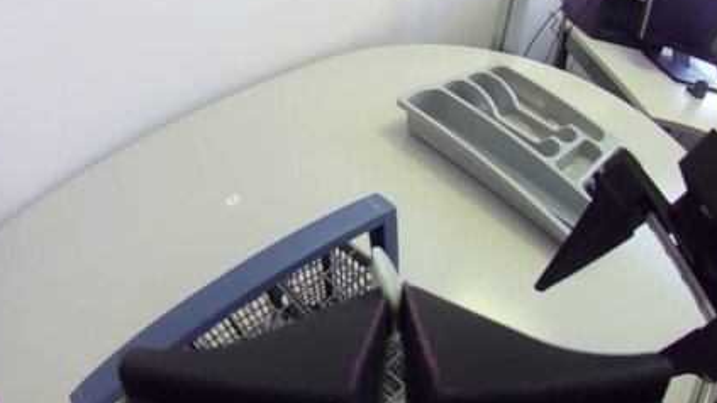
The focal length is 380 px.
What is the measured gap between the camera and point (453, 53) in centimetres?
85.3

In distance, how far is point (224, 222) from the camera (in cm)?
47.9

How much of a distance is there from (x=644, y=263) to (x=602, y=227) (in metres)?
0.35

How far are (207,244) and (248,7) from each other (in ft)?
1.48

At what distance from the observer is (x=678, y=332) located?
34.1cm

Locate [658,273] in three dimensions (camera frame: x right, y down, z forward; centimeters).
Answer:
(41.2, 10.3, 40.7)

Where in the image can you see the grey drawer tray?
[504,114]

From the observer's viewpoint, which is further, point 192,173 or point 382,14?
point 382,14

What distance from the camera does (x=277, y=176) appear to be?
1.766 feet

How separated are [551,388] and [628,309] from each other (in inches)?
18.54

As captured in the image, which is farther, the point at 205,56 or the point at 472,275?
the point at 205,56

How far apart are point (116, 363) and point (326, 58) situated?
2.656 feet

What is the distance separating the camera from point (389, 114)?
65.2cm

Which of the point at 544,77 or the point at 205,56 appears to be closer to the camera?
the point at 205,56

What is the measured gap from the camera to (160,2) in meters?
0.51

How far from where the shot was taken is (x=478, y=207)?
49.9 centimetres

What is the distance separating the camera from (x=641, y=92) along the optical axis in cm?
80.1

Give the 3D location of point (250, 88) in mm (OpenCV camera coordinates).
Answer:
(-217, -220, 716)
